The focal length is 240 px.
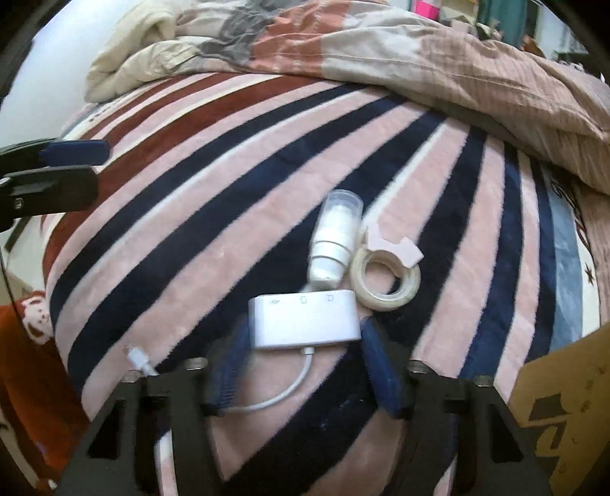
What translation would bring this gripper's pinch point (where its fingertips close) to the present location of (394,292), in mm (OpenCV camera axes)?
(52, -18, 2)

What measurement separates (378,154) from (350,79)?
0.694 feet

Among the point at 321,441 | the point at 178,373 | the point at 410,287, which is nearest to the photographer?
the point at 178,373

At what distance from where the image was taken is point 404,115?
25.1 cm

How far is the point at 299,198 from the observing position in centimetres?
16.4

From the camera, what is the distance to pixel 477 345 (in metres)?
0.11

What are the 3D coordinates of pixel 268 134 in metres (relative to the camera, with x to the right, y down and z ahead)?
(-0.035, -0.124, 0.208)

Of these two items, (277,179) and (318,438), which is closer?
(318,438)

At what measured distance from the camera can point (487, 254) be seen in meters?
0.14

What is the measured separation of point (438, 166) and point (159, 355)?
275mm

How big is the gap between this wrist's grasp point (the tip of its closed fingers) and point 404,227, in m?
0.10

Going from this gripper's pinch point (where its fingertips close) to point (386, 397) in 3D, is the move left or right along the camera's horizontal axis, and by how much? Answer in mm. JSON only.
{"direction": "right", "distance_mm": 29}

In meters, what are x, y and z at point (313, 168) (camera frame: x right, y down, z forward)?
(0.008, -0.074, 0.181)

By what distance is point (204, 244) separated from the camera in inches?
5.72

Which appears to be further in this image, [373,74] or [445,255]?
[373,74]

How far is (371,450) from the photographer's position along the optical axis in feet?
0.28

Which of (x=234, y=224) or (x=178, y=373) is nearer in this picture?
(x=178, y=373)

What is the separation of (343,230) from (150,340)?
5.19 inches

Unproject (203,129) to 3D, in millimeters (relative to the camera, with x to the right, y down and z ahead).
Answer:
(-114, -149, 219)

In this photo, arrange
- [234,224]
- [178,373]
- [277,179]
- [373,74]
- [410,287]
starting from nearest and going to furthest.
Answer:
1. [178,373]
2. [410,287]
3. [234,224]
4. [277,179]
5. [373,74]

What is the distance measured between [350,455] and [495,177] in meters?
0.30

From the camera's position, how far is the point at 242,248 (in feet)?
0.47

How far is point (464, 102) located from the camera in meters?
0.22

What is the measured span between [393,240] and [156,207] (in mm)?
182

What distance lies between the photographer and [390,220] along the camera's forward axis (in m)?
0.16

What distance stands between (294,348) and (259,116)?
0.24 meters

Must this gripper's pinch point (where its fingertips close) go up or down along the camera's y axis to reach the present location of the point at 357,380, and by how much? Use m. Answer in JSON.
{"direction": "down", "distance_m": 0.024}
